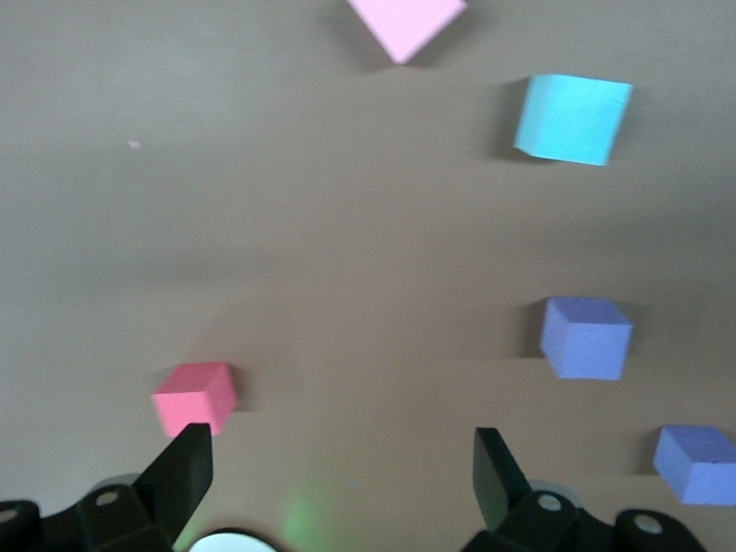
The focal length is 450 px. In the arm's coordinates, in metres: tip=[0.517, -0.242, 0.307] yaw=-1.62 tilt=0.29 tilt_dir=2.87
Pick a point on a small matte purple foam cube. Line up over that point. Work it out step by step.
Small matte purple foam cube: at (587, 332)
Spot straight below the gripper: (380, 230)
Error right in the picture ≈ 0.196 m
Error up in the picture ≈ -0.085 m
Picture right, in the arm's axes = (cos(yaw), sin(yaw)) = (cos(-1.62), sin(-1.62)) = (-0.049, -0.999)
Picture up, in the arm's axes = (-sin(yaw), cos(yaw)) = (0.999, -0.049)
Move = error right × picture right + error up × picture up = 0.196 × (-0.049, -0.999) + (-0.085) × (0.999, -0.049) = (-0.095, -0.192) m
Goal = tip + move = (0.517, -0.242) + (-0.095, -0.192) = (0.422, -0.434) m
Distance to move = √((-0.095)² + (-0.192)²) = 0.214 m
Lined up before the move (within 0.02 m)? 0.214 ≥ 0.02, so no
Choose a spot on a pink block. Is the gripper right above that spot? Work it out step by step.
Pink block: at (198, 393)
Spot straight below the gripper: (380, 230)
Error right in the picture ≈ -0.194 m
Error up in the picture ≈ -0.163 m
Picture right, in the arm's axes = (cos(yaw), sin(yaw)) = (cos(-1.62), sin(-1.62)) = (-0.049, -0.999)
Picture up, in the arm's axes = (-sin(yaw), cos(yaw)) = (0.999, -0.049)
Move = error right × picture right + error up × picture up = -0.194 × (-0.049, -0.999) + (-0.163) × (0.999, -0.049) = (-0.153, 0.202) m
Goal = tip + move = (0.517, -0.242) + (-0.153, 0.202) = (0.364, -0.040) m
Distance to move = √((-0.153)² + 0.202²) = 0.253 m
Lined up (within 0.02 m)? 0.253 ≥ 0.02, so no
